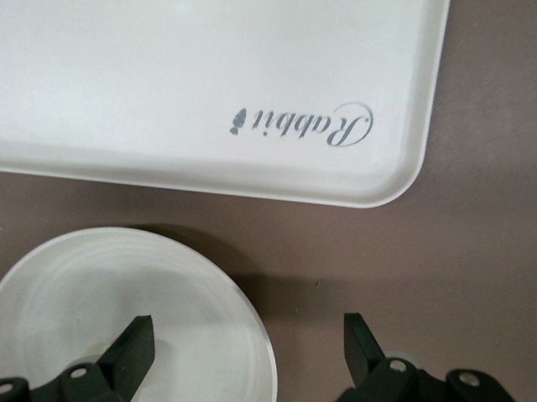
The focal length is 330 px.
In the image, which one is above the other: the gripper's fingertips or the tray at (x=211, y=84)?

In the image, the tray at (x=211, y=84) is above the gripper's fingertips.

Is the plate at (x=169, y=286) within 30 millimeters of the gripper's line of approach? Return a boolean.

False

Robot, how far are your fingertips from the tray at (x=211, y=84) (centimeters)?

approx 14.1 centimeters

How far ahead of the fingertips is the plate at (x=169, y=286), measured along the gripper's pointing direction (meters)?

0.055 meters or so.

